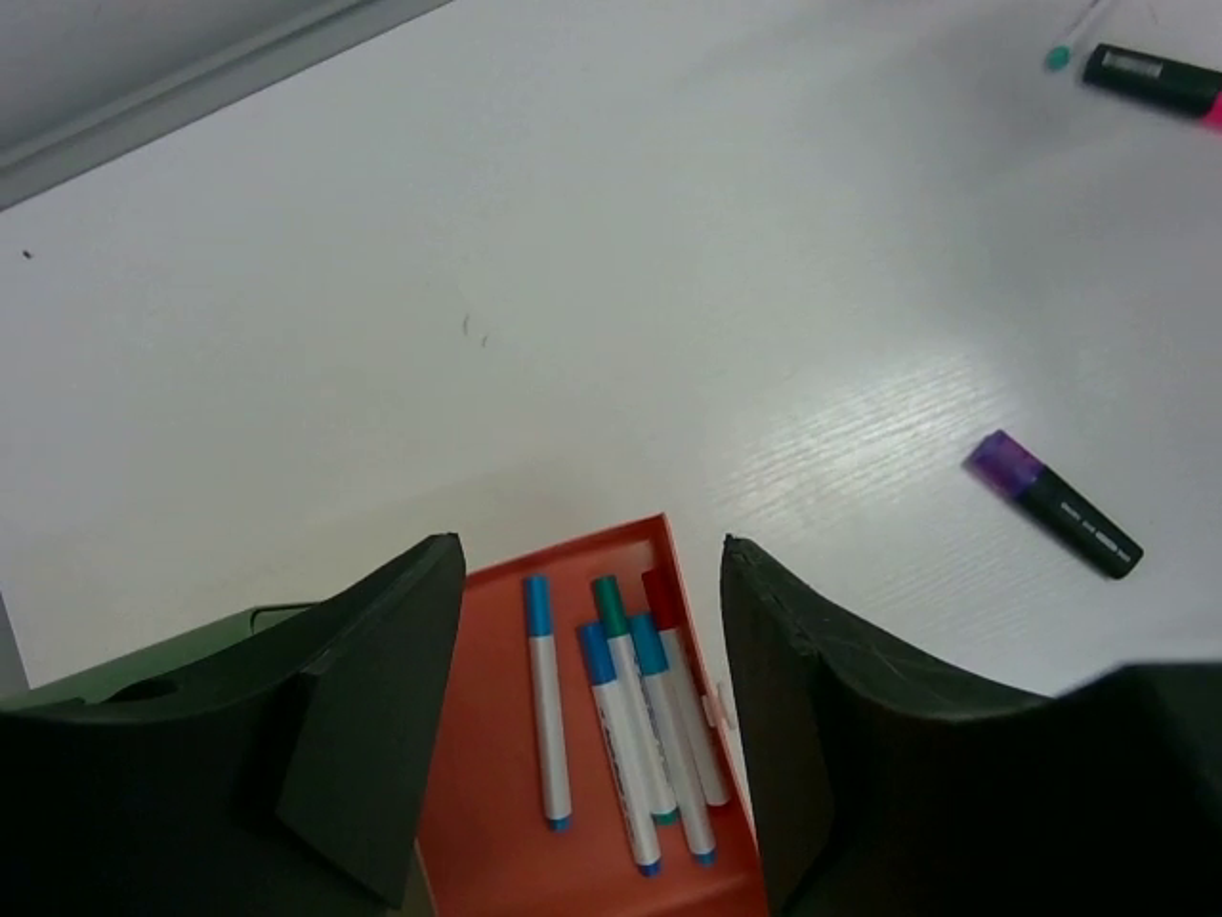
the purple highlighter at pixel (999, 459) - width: 1.0 in.
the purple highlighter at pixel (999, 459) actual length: 4.2 in.
